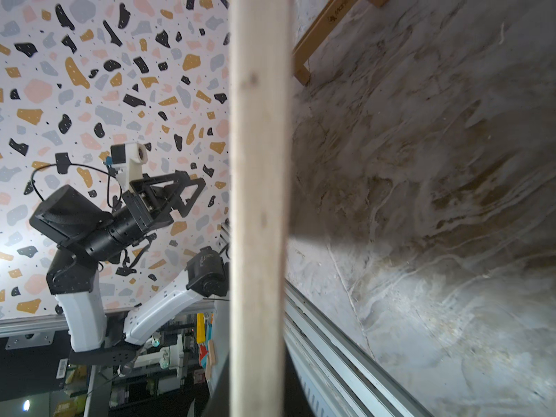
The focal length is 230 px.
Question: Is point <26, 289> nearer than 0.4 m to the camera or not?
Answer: no

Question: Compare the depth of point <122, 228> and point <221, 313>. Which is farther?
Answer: point <221, 313>

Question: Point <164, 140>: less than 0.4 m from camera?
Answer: no

